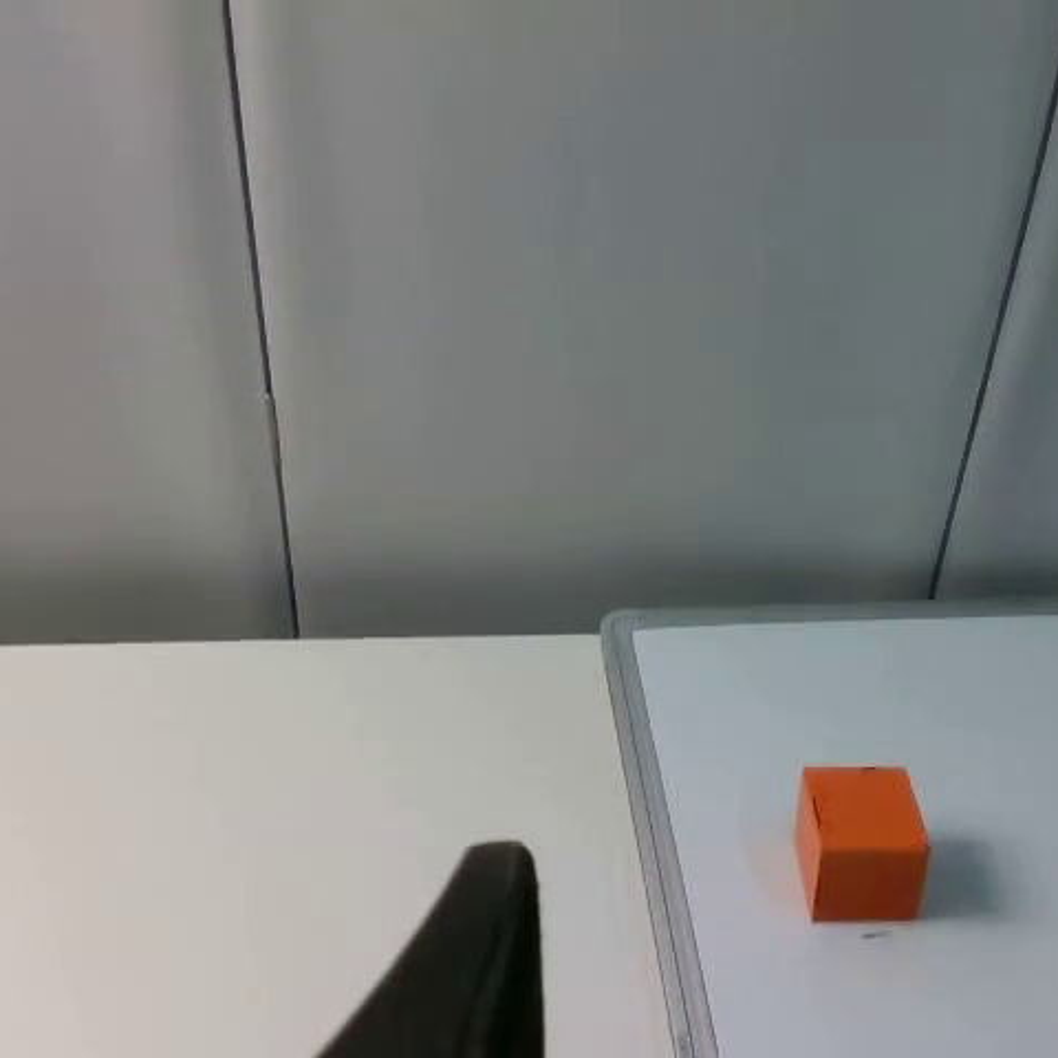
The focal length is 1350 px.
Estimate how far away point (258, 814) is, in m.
0.664
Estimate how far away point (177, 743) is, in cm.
69.9
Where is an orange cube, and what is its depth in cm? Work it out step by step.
Pixel: (860, 832)
Endpoints: (862, 768), (862, 920)
Apparent size = 920 - 768 = 152 px
Real size ≈ 6.8 cm
Depth = focal length * real size / apparent size = 1350 * 6.8 / 152 = 60.4 cm
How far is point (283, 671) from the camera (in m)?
0.749
